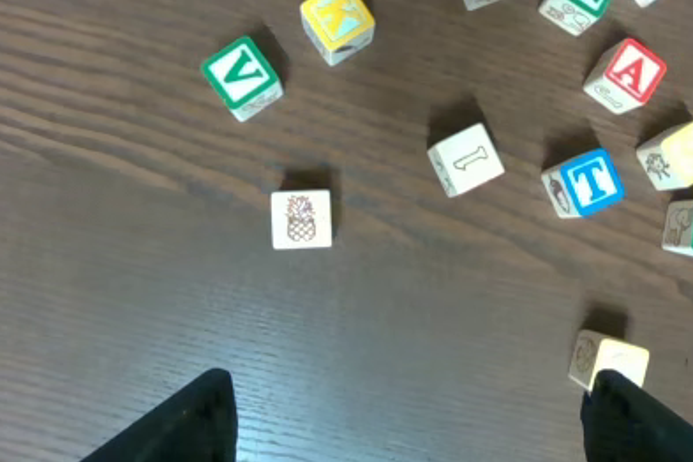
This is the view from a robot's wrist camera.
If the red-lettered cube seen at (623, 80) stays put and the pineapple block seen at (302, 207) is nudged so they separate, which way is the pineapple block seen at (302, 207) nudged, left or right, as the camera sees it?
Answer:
left
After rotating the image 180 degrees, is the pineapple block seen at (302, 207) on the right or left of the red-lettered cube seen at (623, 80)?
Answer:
right
